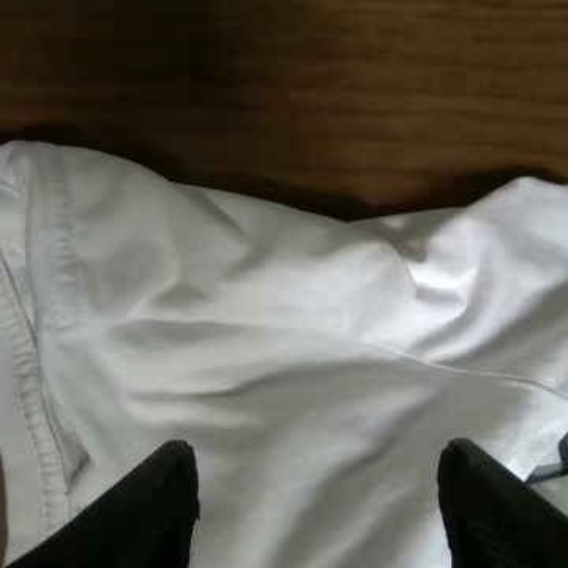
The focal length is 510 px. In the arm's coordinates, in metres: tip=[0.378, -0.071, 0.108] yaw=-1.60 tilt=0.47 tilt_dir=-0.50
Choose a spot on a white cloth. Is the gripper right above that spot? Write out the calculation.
White cloth: at (209, 317)
Spot straight below the gripper: (252, 357)
Error right in the picture ≈ -0.017 m
Error up in the picture ≈ 0.018 m
Picture right, in the arm's axes = (cos(yaw), sin(yaw)) = (cos(-1.60), sin(-1.60)) = (-0.029, -1.000)
Picture up, in the arm's axes = (-sin(yaw), cos(yaw)) = (1.000, -0.029)
Move = error right * picture right + error up * picture up = -0.017 * (-0.029, -1.000) + 0.018 * (1.000, -0.029) = (0.018, 0.016) m
Goal = tip + move = (0.378, -0.071) + (0.018, 0.016) = (0.396, -0.055) m
Length of the move = sqrt(0.018^2 + 0.016^2) = 0.024 m
Lined up (within 0.02 m)? 0.024 >= 0.02, so no
